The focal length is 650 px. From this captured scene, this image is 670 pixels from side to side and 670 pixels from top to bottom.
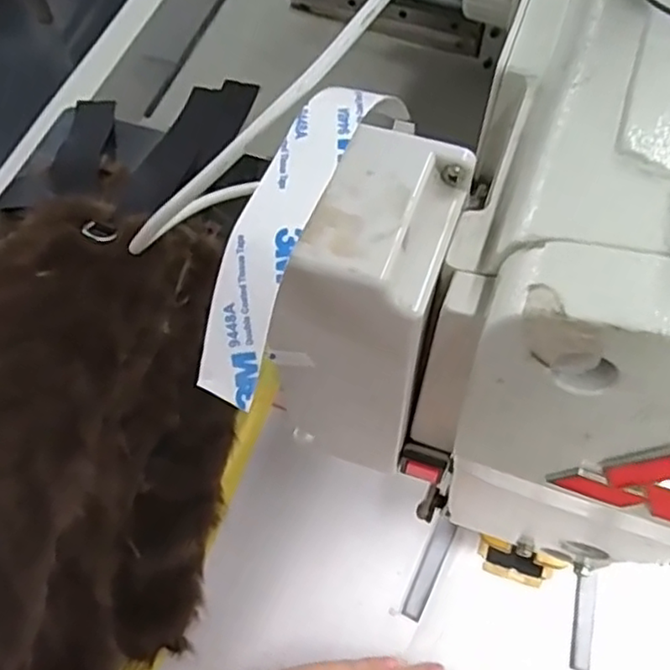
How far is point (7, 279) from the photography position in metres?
0.355

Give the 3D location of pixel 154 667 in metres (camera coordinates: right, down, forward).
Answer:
(-0.093, 0.171, 0.324)

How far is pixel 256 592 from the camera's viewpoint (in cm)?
34.3

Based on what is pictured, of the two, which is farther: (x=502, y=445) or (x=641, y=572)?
(x=641, y=572)

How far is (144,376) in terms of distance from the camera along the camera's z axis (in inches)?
14.77

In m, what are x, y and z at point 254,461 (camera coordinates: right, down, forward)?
(-0.047, 0.074, 0.378)

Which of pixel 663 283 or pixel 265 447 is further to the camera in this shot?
pixel 265 447

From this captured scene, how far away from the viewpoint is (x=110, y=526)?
0.329 metres

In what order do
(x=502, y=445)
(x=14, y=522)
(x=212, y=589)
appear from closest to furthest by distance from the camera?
(x=502, y=445) < (x=14, y=522) < (x=212, y=589)

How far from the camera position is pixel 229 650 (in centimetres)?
32.9

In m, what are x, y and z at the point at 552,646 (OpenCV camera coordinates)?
(0.113, 0.162, 0.327)

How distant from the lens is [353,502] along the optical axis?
0.369 m

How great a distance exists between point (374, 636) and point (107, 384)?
19.4cm

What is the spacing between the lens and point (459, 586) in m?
0.343

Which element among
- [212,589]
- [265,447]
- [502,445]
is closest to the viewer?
[502,445]

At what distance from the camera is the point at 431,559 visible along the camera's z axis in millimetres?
349

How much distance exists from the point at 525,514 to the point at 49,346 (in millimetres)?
249

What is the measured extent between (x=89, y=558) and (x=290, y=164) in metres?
0.243

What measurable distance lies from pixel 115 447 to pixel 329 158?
24.0 centimetres

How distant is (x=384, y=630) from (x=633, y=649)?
128mm

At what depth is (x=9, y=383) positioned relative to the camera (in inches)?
12.96

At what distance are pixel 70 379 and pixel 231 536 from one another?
12.0cm

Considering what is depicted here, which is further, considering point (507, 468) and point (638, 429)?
point (507, 468)
